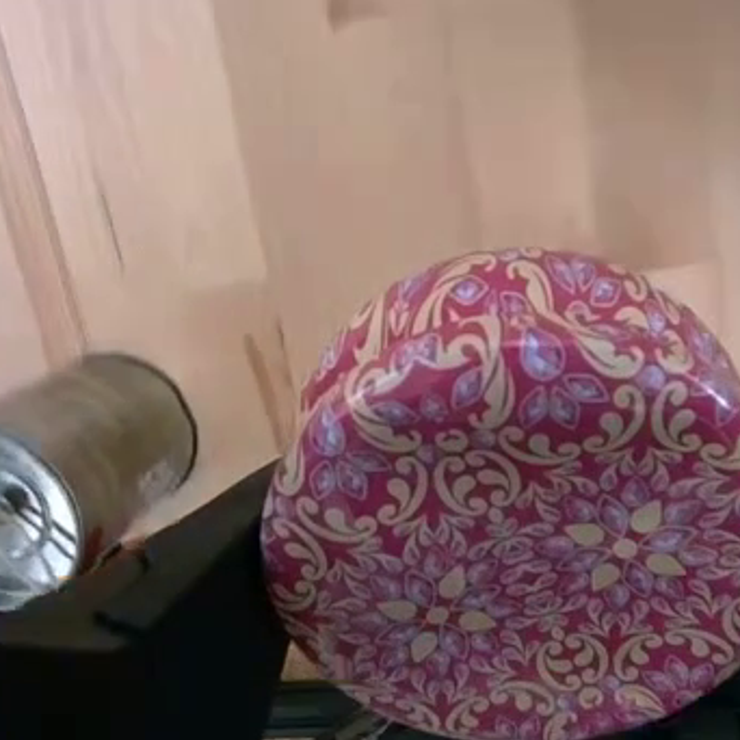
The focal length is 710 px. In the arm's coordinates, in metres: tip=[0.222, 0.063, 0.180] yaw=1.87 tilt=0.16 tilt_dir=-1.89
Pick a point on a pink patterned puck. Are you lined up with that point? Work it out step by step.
Pink patterned puck: at (535, 496)
Going straight down, the gripper lands at: (522, 493)
Error right in the picture ≈ 0.003 m
Error up in the picture ≈ 0.015 m
Picture right, in the arm's axes = (cos(yaw), sin(yaw)) = (cos(1.87), sin(1.87)) = (-0.295, 0.956)
Picture up, in the arm's axes = (-sin(yaw), cos(yaw)) = (-0.956, -0.295)
Move = error right × picture right + error up × picture up = 0.003 × (-0.295, 0.956) + 0.015 × (-0.956, -0.295) = (-0.015, -0.002) m
Goal = tip + move = (0.222, 0.063) + (-0.015, -0.002) = (0.207, 0.061) m
Distance to move = √((-0.015)² + (-0.002)²) = 0.015 m
Lined up (within 0.02 m)? 0.015 < 0.02, so yes
